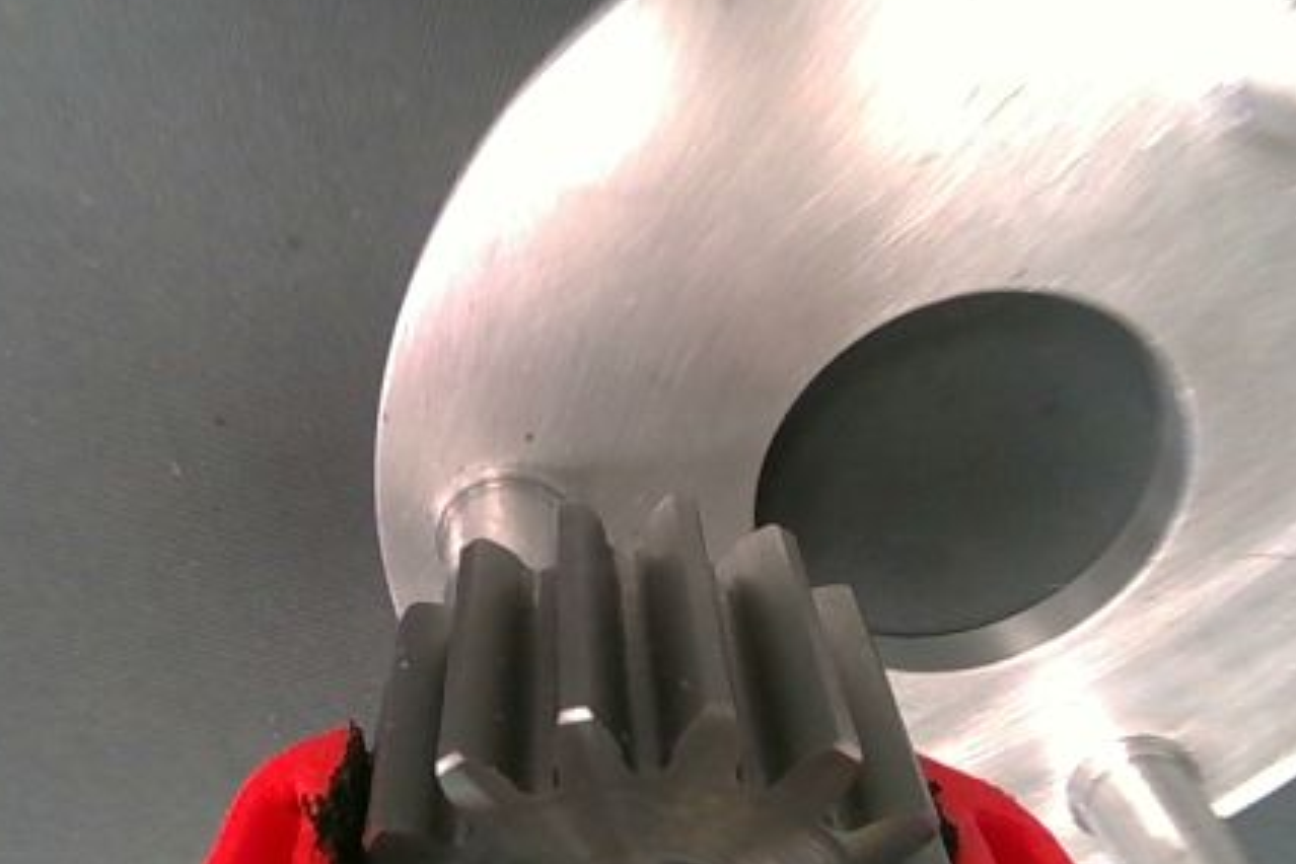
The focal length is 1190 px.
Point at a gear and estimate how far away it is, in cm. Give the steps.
Position in the image: (652, 829)
Endpoints: (368, 831), (918, 774)
Size in the image = √((918 - 368)² + (831 - 774)²) = 553 px
True size ≈ 3.6 cm
Distance from the camera = focal length × true size / size in the image = 1190 × 3.6 / 553 = 7.7 cm
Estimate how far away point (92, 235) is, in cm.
12.4
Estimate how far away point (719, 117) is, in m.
0.116
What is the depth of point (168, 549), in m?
0.143
